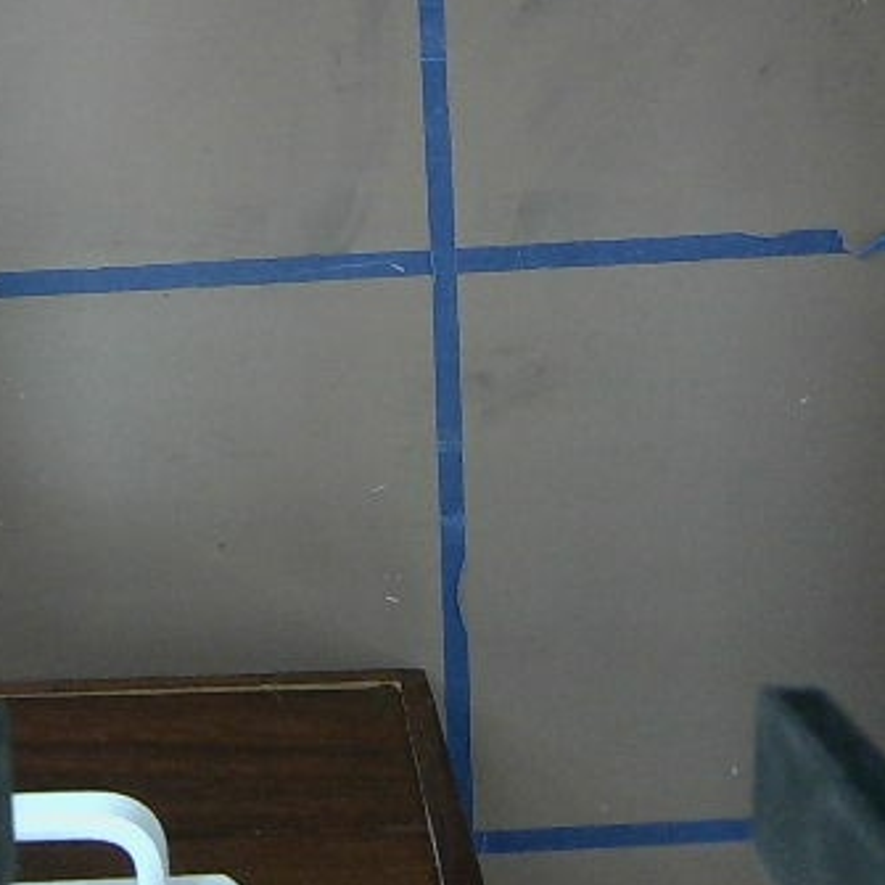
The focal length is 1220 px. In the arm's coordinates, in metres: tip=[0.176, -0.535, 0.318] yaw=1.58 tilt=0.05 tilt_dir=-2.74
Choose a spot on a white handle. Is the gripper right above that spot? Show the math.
White handle: at (46, 814)
Going straight down, the gripper lands at: (333, 384)
Offset right in the picture ~ -0.080 m
Offset up in the picture ~ -0.090 m
Picture right, in the arm's axes = (cos(yaw), sin(yaw)) = (cos(1.58), sin(1.58)) = (-0.009, 1.000)
Picture up, in the arm's axes = (-sin(yaw), cos(yaw)) = (-1.000, -0.009)
Move = offset right * picture right + offset up * picture up = -0.080 * (-0.009, 1.000) + (-0.090) * (-1.000, -0.009) = (0.091, -0.079) m
New position = tip + move = (0.176, -0.535) + (0.091, -0.079) = (0.267, -0.614) m
Length of the move = sqrt(0.091**2 + (-0.079)**2) = 0.121 m
Lined up (within 0.02 m)? 0.121 >= 0.02, so no
